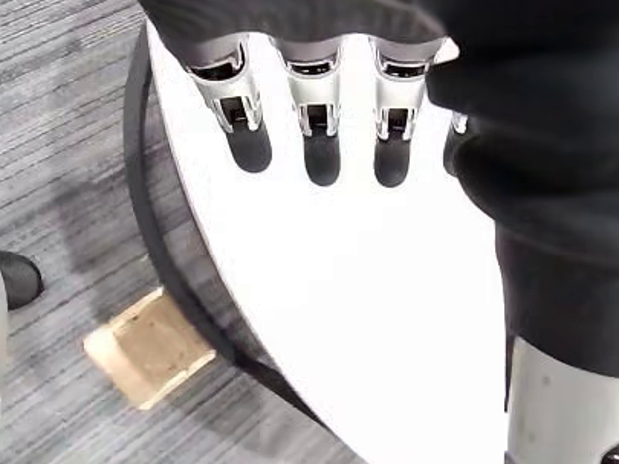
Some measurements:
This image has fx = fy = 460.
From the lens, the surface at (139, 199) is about 59.2 cm away.
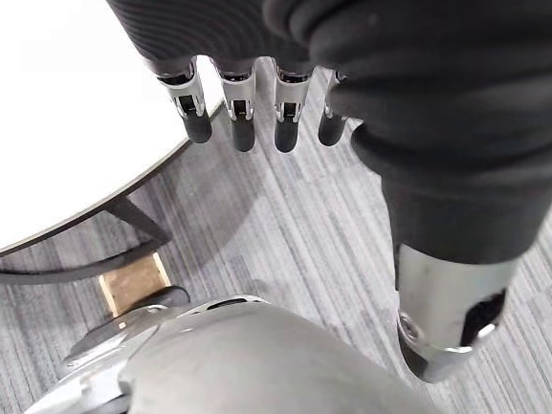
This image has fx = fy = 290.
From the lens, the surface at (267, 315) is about 17.2 cm away.
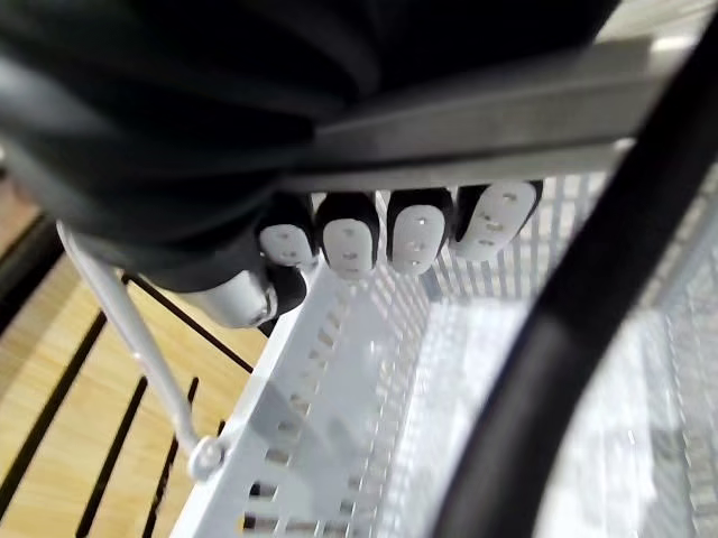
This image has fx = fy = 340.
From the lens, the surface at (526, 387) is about 4.5 cm away.
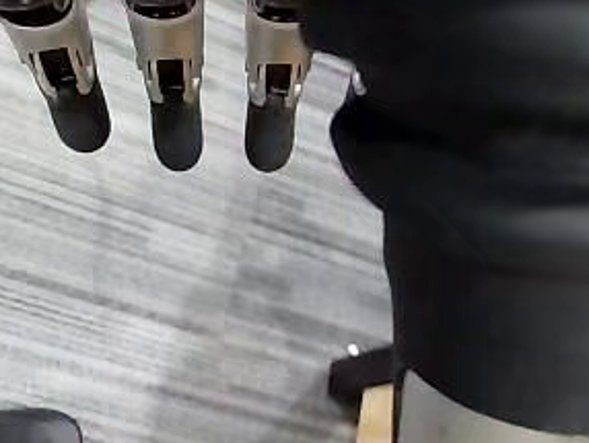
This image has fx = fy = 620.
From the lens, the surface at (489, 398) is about 8.4 cm away.
